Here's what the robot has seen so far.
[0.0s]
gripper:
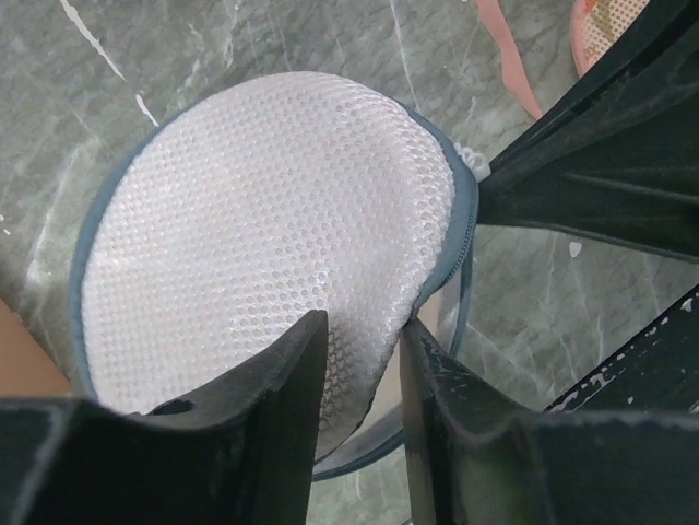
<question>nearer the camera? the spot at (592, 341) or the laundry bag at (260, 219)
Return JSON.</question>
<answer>{"result": "laundry bag at (260, 219)"}</answer>
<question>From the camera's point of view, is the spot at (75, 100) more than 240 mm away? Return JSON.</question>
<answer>{"result": true}</answer>
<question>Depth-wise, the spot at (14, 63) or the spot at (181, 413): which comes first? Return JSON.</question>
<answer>{"result": "spot at (181, 413)"}</answer>
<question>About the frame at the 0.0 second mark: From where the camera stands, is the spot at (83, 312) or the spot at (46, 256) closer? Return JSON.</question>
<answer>{"result": "spot at (83, 312)"}</answer>
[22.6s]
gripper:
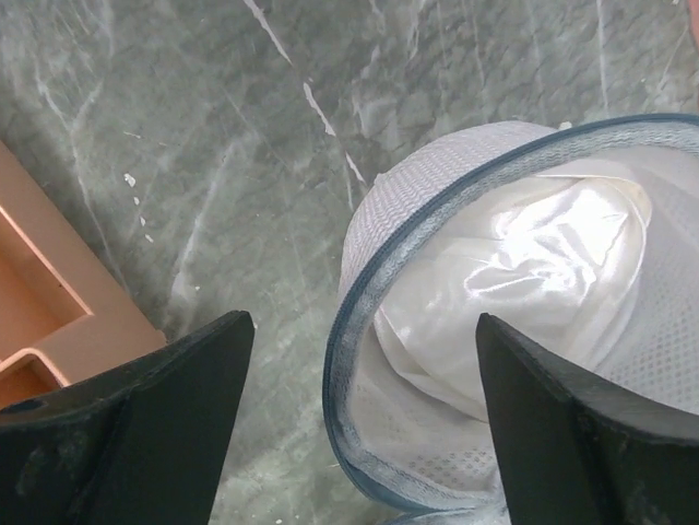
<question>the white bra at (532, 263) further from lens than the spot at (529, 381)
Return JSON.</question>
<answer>{"result": true}</answer>
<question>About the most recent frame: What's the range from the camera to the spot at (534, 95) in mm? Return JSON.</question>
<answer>{"result_mm": 258}</answer>
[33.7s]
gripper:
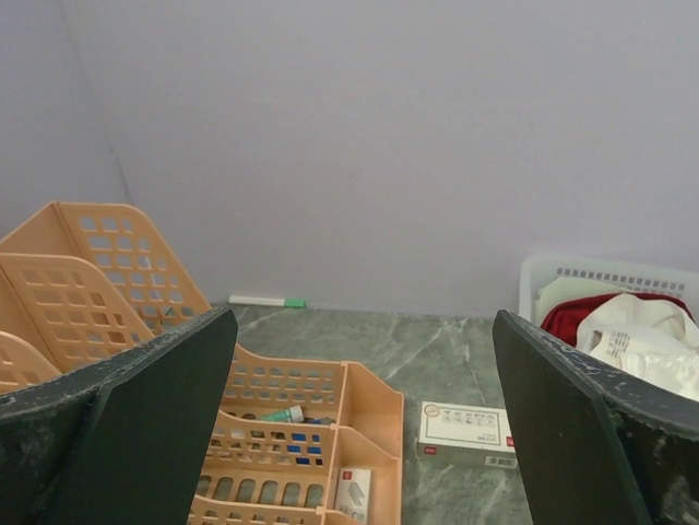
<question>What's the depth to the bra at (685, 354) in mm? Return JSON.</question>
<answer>{"result_mm": 476}</answer>
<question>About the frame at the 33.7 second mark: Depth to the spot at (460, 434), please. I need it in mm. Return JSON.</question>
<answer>{"result_mm": 488}</answer>
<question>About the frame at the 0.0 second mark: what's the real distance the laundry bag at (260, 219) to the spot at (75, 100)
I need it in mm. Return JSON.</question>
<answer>{"result_mm": 212}</answer>
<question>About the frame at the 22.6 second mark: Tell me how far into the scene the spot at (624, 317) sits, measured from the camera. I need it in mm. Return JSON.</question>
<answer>{"result_mm": 226}</answer>
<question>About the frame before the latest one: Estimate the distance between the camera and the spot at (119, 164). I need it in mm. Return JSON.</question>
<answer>{"result_mm": 245}</answer>
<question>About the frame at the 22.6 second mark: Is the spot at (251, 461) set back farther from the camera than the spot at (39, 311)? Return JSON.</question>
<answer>{"result": true}</answer>
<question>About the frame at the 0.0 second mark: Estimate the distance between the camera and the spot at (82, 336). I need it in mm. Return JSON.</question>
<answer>{"result_mm": 181}</answer>
